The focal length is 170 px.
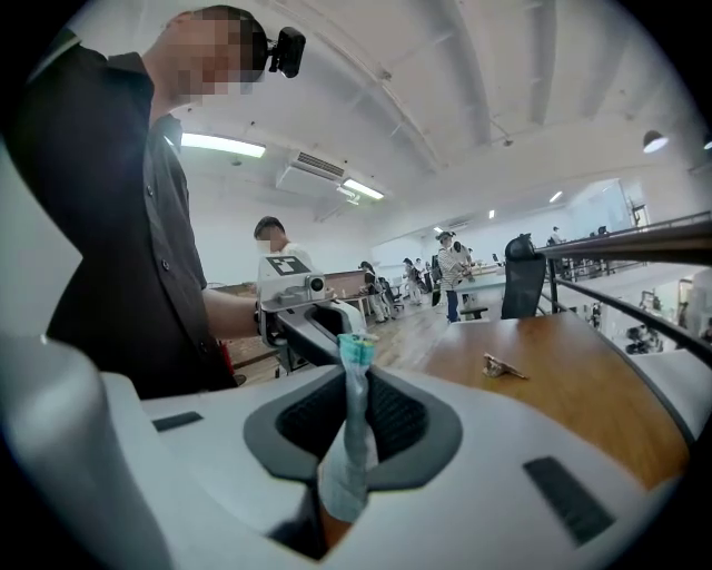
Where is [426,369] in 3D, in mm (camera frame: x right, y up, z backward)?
(224, -283, -475)

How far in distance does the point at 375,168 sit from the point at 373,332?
343.5 centimetres

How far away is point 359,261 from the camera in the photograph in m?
4.761

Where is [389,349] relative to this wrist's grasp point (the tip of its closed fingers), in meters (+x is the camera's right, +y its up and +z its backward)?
(0.508, -0.970, -2.260)

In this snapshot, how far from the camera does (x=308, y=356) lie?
0.144 metres

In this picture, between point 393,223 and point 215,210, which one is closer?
point 215,210

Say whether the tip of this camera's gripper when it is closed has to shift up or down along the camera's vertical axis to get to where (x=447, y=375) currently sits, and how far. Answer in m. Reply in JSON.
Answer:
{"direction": "down", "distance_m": 0.221}

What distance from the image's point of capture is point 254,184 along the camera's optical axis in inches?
100.12

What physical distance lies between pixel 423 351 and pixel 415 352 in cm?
10.4

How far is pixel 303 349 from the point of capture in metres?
0.147

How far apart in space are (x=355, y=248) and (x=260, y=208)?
2.646 m

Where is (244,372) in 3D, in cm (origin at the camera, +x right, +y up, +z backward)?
(-174.6, -143.0, -212.2)

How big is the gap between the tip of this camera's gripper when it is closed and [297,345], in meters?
0.069

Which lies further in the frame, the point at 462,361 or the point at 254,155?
the point at 254,155

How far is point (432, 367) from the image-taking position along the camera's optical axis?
0.470m

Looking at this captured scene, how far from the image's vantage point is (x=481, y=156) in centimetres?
268.6

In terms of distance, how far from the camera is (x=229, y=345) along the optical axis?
2250 millimetres

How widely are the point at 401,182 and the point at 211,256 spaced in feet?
14.118

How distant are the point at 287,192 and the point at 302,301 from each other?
11.988 ft

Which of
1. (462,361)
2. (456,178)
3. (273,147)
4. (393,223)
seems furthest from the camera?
(393,223)

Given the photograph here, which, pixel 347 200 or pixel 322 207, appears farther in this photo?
pixel 322 207

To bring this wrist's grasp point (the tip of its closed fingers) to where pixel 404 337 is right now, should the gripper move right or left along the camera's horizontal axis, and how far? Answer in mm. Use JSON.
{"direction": "right", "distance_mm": 818}

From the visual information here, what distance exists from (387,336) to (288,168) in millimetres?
3093

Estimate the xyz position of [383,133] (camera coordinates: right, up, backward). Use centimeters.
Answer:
(45.0, 247.6, -224.6)

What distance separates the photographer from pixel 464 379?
1.212 feet

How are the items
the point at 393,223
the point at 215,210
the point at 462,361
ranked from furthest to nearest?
1. the point at 393,223
2. the point at 215,210
3. the point at 462,361

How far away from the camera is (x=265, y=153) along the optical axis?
1.984m
